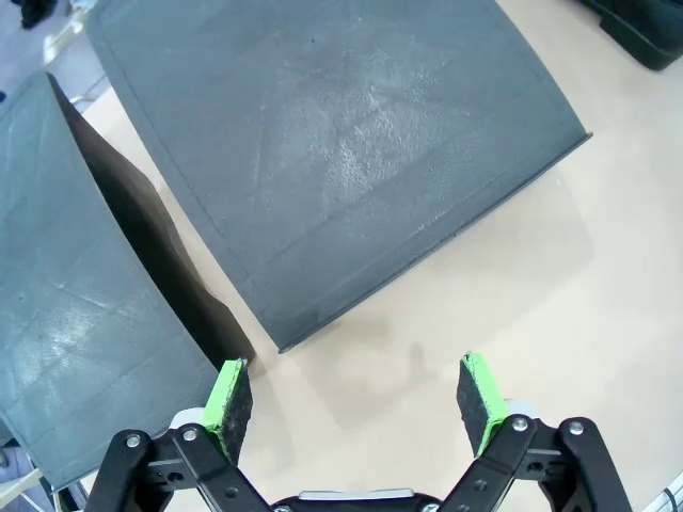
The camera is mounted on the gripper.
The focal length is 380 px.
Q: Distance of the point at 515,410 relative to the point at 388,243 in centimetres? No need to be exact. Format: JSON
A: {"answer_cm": 11}
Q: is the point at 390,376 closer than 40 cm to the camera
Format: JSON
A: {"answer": true}
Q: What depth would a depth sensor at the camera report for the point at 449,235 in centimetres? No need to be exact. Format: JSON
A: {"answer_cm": 19}
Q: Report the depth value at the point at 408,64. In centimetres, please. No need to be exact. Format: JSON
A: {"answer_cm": 18}
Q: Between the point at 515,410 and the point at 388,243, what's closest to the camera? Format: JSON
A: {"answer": "point at 515,410"}
